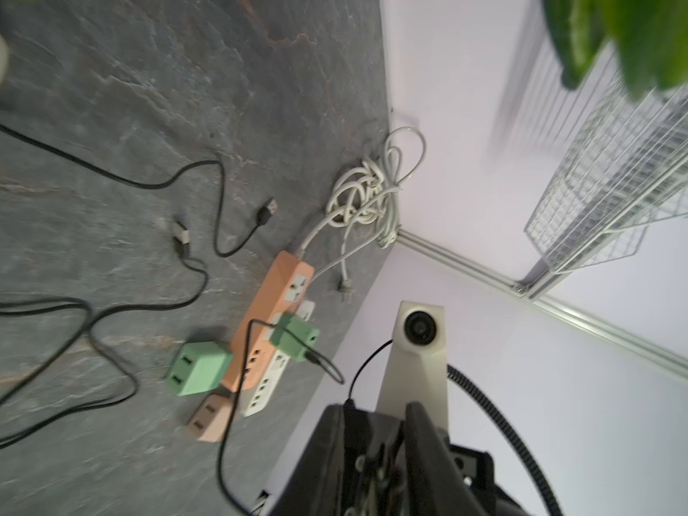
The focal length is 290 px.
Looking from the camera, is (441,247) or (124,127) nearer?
(124,127)

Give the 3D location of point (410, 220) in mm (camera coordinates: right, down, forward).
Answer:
(192, -100, 811)

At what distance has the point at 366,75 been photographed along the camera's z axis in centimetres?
37.4

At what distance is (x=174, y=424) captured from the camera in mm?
328

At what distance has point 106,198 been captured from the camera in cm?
19.0

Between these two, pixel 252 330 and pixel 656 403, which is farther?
pixel 656 403

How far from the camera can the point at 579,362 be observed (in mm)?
699

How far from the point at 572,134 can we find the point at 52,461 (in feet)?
2.08

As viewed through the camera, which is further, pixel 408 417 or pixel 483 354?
pixel 483 354

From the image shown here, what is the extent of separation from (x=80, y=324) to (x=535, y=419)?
865mm

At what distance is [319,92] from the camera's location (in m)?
0.31

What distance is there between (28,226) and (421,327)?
0.22m

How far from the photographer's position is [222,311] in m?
0.32

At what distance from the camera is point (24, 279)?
173 mm

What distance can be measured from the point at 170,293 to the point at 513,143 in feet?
1.65

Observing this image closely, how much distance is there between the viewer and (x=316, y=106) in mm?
317

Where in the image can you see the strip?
[272, 304]

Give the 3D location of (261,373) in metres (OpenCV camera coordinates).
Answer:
(-0.104, 0.138, 0.383)
